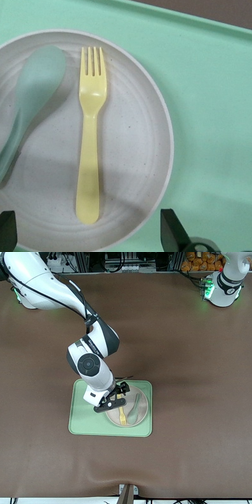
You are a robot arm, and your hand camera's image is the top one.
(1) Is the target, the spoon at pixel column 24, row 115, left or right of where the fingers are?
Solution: left
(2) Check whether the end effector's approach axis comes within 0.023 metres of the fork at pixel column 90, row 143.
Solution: no
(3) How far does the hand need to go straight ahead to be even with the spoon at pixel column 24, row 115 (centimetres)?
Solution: 6.3
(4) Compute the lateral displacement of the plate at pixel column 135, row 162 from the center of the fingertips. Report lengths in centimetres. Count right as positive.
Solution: 4.0
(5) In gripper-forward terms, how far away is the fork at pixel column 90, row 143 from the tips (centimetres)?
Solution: 6.4
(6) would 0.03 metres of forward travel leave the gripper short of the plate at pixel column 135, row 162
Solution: yes
